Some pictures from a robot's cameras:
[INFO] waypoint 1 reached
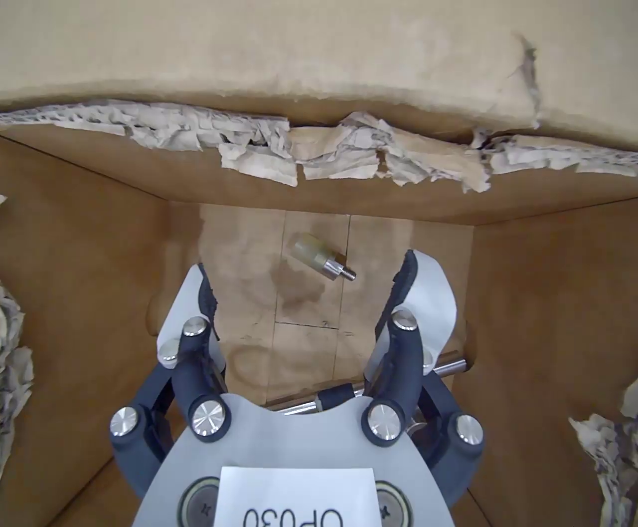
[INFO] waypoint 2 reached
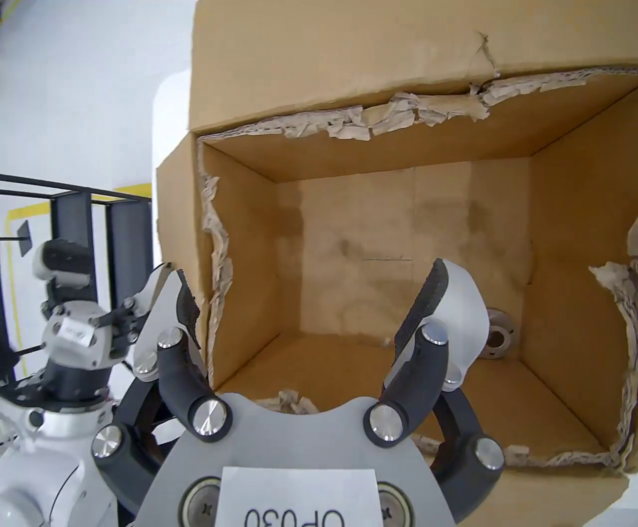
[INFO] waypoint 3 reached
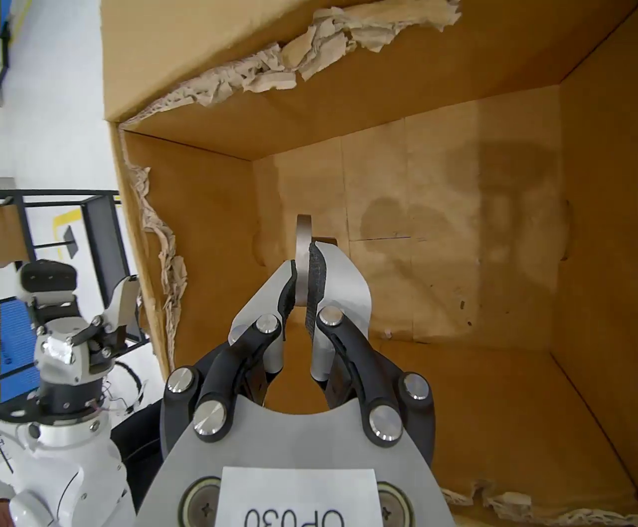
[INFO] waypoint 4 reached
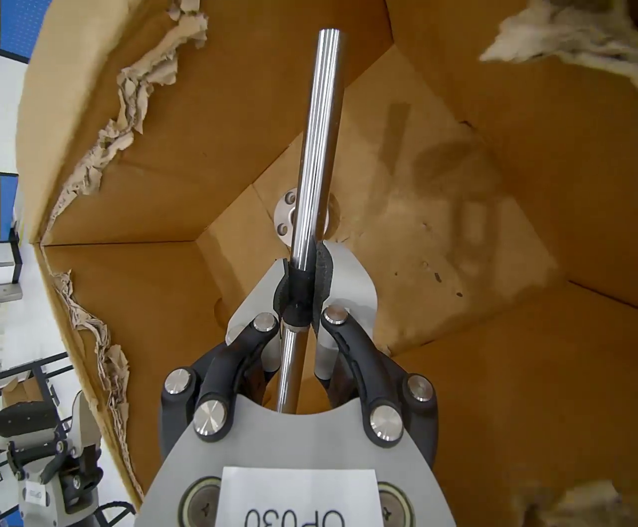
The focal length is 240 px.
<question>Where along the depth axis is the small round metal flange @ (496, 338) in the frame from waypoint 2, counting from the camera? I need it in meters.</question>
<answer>Approximately 0.250 meters.</answer>
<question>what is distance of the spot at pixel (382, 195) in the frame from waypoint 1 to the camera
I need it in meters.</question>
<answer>The spot at pixel (382, 195) in the frame from waypoint 1 sits about 0.149 meters away.</answer>
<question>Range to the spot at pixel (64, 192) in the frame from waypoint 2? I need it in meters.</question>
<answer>The camera is 1.049 meters from the spot at pixel (64, 192) in the frame from waypoint 2.</answer>
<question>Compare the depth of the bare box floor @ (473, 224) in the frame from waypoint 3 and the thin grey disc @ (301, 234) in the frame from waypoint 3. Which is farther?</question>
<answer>The bare box floor lies farther out.</answer>
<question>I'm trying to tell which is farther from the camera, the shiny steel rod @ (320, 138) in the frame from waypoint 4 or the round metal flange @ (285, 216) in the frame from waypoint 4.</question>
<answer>The round metal flange, it's more distant.</answer>
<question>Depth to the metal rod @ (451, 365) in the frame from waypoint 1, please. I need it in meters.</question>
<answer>About 0.208 meters from the camera.</answer>
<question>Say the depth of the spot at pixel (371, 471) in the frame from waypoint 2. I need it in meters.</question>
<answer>Around 0.047 meters.</answer>
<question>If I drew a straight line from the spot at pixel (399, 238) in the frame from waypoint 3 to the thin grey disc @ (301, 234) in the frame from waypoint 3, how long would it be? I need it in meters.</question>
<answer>0.148 meters or so.</answer>
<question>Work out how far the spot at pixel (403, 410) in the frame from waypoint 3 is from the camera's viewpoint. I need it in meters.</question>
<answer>Roughly 0.062 meters.</answer>
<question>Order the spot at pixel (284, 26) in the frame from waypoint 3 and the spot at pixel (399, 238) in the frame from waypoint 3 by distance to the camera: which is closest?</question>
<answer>The closer one is the spot at pixel (284, 26) in the frame from waypoint 3.</answer>
